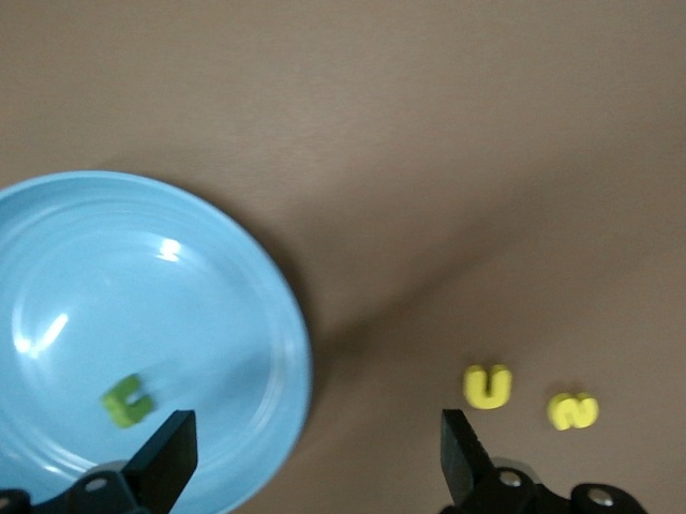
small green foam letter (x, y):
(128, 401)
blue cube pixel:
blue cube not found
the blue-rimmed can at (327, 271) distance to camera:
can't see any blue-rimmed can
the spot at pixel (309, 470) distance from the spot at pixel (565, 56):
27 cm
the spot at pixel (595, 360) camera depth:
24 cm
